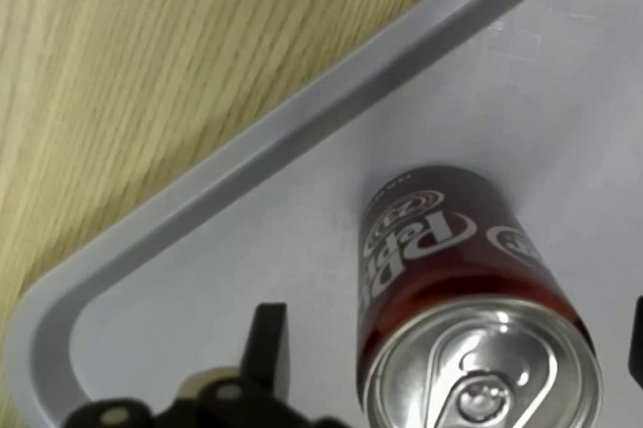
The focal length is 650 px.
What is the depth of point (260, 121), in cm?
21.7
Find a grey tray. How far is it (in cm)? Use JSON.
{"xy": [583, 73], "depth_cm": 22.1}
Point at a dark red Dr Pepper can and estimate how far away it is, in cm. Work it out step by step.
Location: (477, 360)
Edge pixels: (359, 322), (574, 310)
Apparent size = sqrt((574 - 359)**2 + (322 - 310)**2) = 215 px
Actual size ~ 5.0 cm
Depth = focal length * actual size / apparent size = 650 * 5.0 / 215 = 15.1 cm
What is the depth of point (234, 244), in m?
0.250
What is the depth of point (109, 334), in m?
0.266
